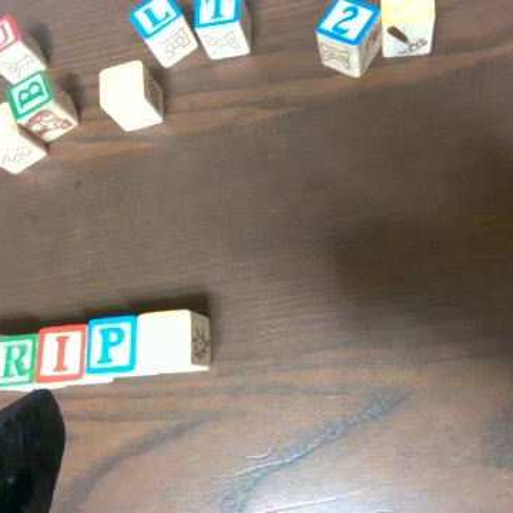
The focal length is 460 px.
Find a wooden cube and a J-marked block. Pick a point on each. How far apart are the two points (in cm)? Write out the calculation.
Wooden cube: at (10, 49), depth ≈ 32.3 cm
J-marked block: at (130, 90), depth ≈ 28.9 cm
Offset across the image ≈ 10.5 cm
Depth offset = 32.3 - 28.9 = 3.4 cm
Distance = √(offset across the image² + depth offset²) = √(10.5² + 3.4²) = 11.0 cm
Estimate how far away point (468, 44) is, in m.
0.287
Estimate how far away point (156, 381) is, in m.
0.265
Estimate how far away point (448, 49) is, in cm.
28.9
